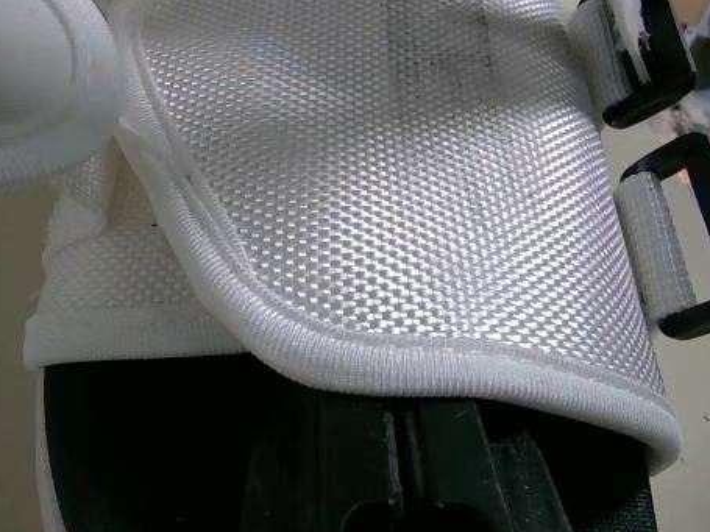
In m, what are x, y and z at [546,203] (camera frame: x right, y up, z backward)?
(0.028, 0.009, -0.093)

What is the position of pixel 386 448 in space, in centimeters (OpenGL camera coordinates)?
(0.3, -1.8, -6.1)

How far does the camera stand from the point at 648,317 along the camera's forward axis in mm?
117

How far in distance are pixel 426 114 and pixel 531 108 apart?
0.069 feet

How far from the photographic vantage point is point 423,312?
2.83 inches

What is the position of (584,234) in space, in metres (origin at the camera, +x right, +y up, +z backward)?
(0.034, 0.005, -0.094)

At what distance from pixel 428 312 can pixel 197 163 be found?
37mm

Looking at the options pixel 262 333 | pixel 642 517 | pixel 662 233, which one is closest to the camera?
pixel 262 333

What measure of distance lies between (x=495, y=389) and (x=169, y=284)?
1.73 inches

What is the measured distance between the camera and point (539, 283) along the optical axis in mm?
83

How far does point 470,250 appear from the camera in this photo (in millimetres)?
81

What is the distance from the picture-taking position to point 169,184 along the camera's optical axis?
8.0cm

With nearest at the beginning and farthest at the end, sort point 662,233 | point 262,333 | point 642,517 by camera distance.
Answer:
point 262,333
point 642,517
point 662,233

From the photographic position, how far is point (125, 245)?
8.6 cm

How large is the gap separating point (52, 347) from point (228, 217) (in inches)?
1.31

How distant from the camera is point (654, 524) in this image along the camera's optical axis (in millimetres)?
91

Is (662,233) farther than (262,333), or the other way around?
(662,233)

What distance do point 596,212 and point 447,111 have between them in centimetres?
2.9

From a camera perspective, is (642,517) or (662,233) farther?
(662,233)

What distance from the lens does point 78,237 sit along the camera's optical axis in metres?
0.09

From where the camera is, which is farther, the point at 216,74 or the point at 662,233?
the point at 662,233

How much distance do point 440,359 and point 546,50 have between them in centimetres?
7.1

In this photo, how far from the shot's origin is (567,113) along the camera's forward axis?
4.22 inches
